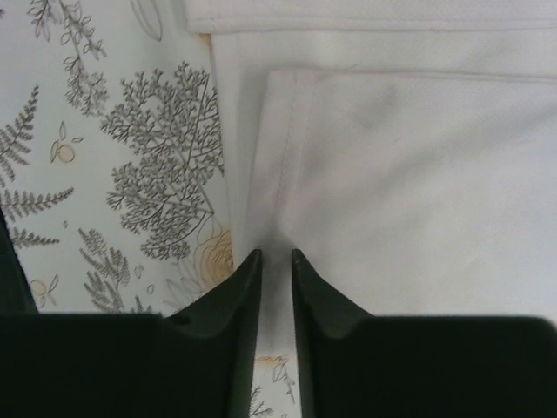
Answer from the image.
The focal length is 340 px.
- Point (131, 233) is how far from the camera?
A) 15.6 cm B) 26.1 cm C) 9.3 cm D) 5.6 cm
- A
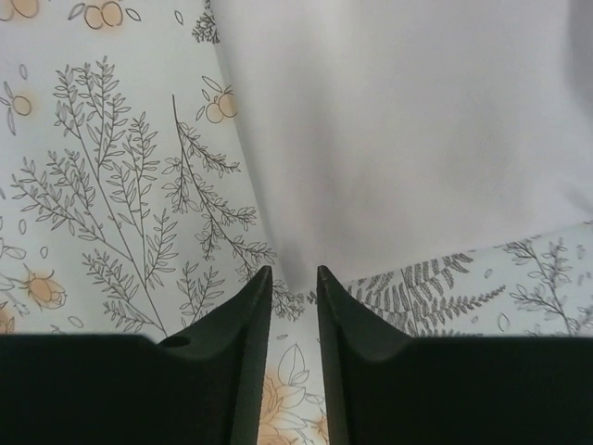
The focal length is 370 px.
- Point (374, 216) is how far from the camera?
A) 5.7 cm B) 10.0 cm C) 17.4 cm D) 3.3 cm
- C
